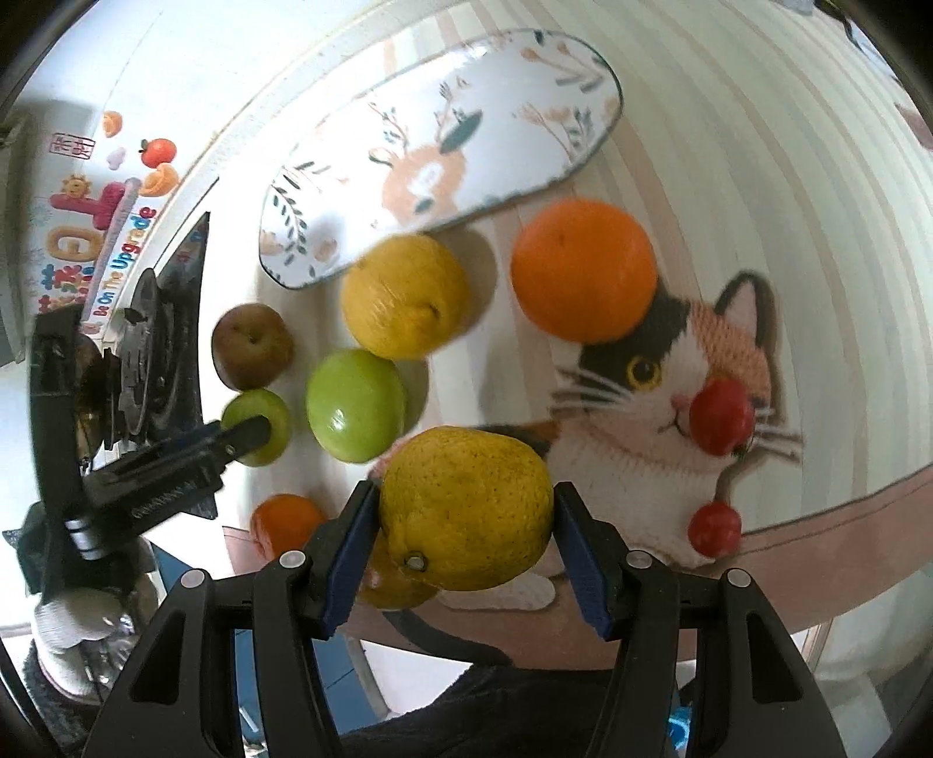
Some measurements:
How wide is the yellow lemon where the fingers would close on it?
5.1 centimetres

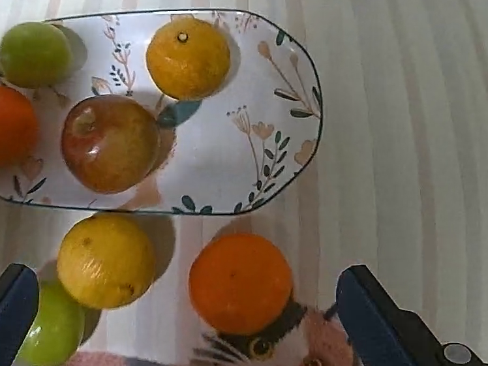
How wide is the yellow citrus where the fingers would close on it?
5.8 centimetres

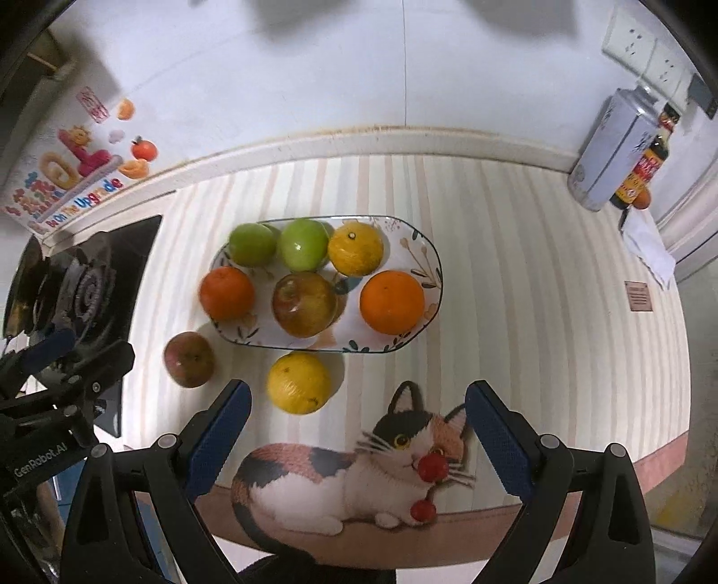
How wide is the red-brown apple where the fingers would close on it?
6.4 centimetres

